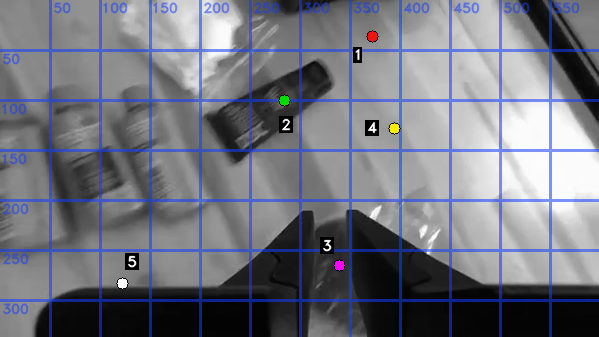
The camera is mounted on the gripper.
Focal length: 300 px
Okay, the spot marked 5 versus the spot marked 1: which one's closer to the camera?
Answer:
The spot marked 5.
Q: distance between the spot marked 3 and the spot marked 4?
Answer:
133 mm.
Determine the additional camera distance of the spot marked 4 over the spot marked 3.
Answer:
53 mm.
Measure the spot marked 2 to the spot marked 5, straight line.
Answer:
173 mm.
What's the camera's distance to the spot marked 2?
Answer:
239 mm.
